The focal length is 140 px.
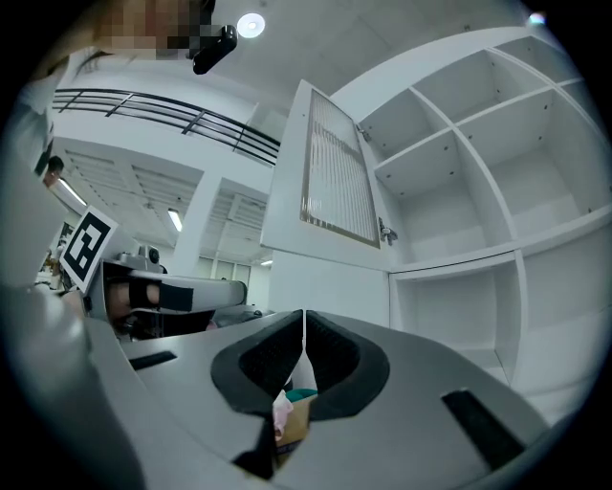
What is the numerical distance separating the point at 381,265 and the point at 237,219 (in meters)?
2.768

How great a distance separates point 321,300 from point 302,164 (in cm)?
77.2

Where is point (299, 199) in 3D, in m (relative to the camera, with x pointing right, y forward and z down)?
(-0.011, 0.204, -0.064)

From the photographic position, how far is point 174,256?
0.992 meters

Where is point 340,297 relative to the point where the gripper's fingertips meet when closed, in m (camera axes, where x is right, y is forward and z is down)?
(0.182, 0.615, 0.227)

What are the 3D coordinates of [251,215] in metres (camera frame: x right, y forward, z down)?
(-1.014, 2.473, -0.501)

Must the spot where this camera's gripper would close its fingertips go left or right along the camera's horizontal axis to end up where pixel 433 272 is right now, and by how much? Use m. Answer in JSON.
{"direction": "right", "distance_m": 0.264}

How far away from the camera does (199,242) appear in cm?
114.9

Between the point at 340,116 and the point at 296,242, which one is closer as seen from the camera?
the point at 296,242

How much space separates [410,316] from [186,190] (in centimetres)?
285.7

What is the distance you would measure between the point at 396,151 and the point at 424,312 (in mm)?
711

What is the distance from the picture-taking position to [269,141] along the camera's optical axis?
6.980 ft

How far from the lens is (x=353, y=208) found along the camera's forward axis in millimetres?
282

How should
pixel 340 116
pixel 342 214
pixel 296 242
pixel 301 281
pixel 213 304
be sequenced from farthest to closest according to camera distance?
pixel 301 281, pixel 340 116, pixel 342 214, pixel 296 242, pixel 213 304

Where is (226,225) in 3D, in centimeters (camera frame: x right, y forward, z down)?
(-167.0, 273.0, -37.6)

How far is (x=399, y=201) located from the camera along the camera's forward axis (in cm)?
51.8

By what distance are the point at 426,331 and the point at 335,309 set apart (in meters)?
0.462

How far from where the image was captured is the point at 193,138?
4.019ft

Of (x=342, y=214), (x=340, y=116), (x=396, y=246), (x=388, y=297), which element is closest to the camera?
(x=342, y=214)

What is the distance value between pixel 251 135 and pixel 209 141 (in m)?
0.718

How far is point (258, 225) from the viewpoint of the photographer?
9.271 feet

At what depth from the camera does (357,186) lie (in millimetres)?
319

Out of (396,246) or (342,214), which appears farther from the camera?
(396,246)

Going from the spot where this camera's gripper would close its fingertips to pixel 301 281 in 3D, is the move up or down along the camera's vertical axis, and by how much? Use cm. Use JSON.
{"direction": "down", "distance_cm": 22.8}

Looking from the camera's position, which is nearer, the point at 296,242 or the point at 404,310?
the point at 296,242

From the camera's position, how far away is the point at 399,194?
496mm

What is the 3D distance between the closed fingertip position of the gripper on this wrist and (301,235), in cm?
10.4
